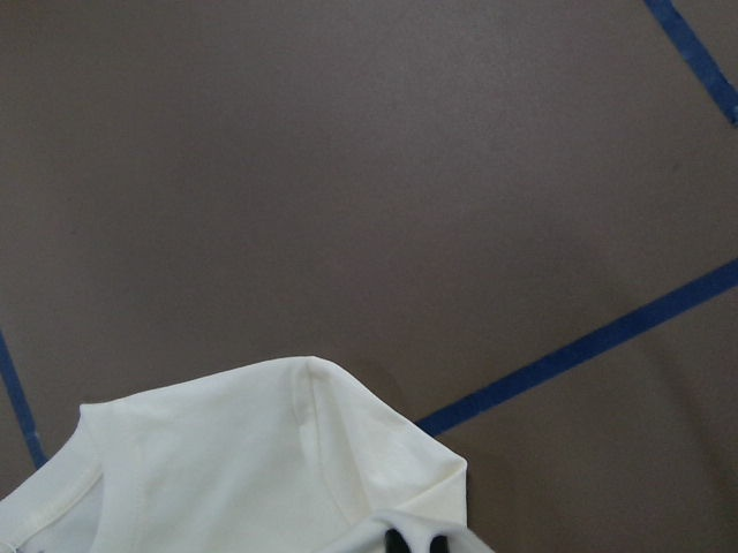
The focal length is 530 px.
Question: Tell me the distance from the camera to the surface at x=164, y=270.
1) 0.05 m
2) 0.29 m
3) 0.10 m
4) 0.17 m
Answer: 2) 0.29 m

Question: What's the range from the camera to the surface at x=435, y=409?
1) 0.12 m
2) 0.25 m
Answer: 2) 0.25 m

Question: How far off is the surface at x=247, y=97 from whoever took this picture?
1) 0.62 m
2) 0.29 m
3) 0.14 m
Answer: 2) 0.29 m

